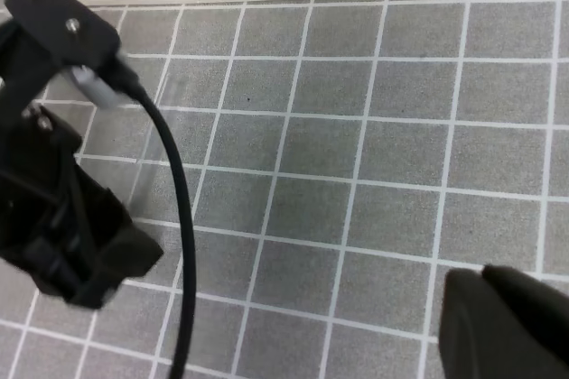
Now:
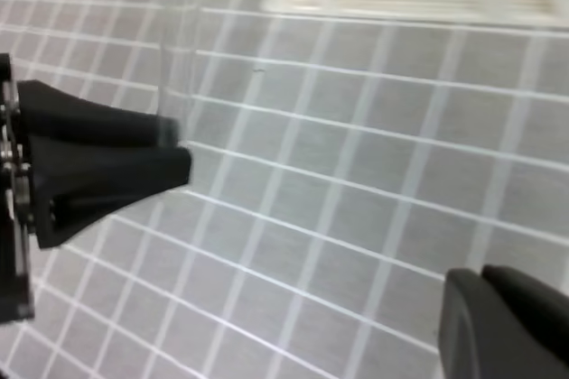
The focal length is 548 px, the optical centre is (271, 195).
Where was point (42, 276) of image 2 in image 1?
out of view
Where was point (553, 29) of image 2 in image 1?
[321, 1]
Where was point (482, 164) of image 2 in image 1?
[273, 125]
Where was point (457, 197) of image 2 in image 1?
[253, 158]
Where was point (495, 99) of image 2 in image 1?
[279, 67]
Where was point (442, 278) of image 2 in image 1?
[245, 234]
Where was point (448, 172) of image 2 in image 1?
[244, 137]
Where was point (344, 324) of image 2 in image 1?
[157, 297]
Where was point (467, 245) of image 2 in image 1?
[265, 201]
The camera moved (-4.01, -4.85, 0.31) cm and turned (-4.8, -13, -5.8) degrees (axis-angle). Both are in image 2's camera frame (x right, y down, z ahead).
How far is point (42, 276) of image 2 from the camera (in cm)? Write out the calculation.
Match in image 1: out of view, so can't triangulate
Depth ≈ 47.0 cm
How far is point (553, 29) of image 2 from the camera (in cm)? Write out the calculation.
Match in image 1: (321, 1)
Lens distortion: small
Corrected for the turn = (321, 1) rotated by (4.8, 13, 5.8) degrees = (479, -51)
Disparity in y = -51 − 29 = -80 px
Pixels from centre = -51 − 195 = -246 px
Depth = (focal length × move down − pixels from centre × move ahead) ÷ disparity = (548 × (-4.85) − (-246) × 0.31) ÷ (-80) = (-2657.8 − (-76.26)) ÷ (-80) = -2581.54 ÷ (-80) = 32.3 cm
